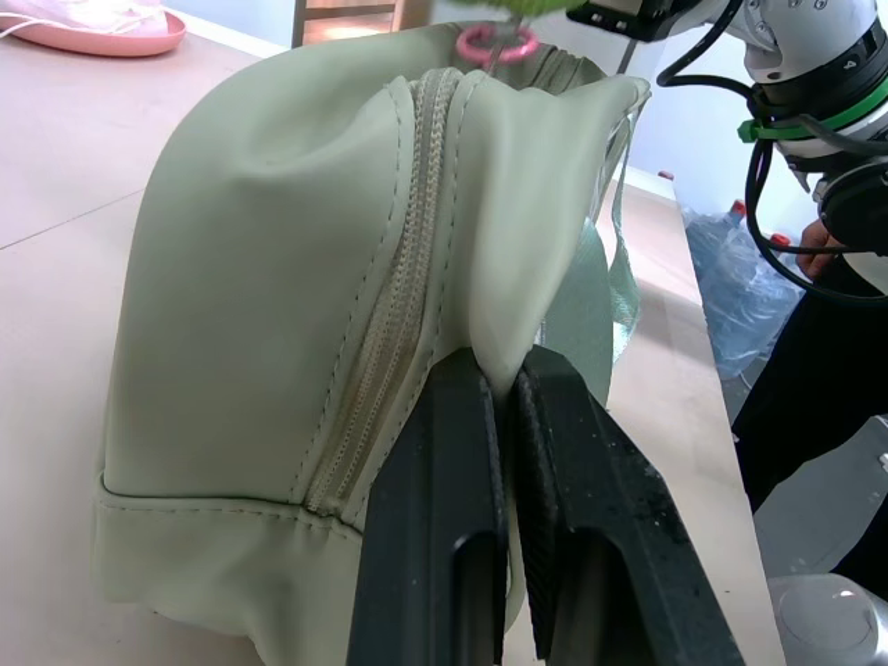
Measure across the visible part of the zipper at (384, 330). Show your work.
Actual size: about 8.6 cm
Opposite edges: (339, 510), (451, 68)
Size in pixels = sqrt((451 - 339)^2 + (510 - 68)^2) = 456 px
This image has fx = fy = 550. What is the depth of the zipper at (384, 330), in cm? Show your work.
Distance from the camera = focal length * actual size / size in pixels = 550 * 8.6 / 456 = 10.4 cm
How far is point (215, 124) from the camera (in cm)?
9.8
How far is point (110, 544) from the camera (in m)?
0.113
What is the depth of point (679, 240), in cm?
54.9
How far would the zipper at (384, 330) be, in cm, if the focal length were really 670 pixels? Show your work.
Distance from the camera = focal length * actual size / size in pixels = 670 * 8.6 / 456 = 12.6 cm
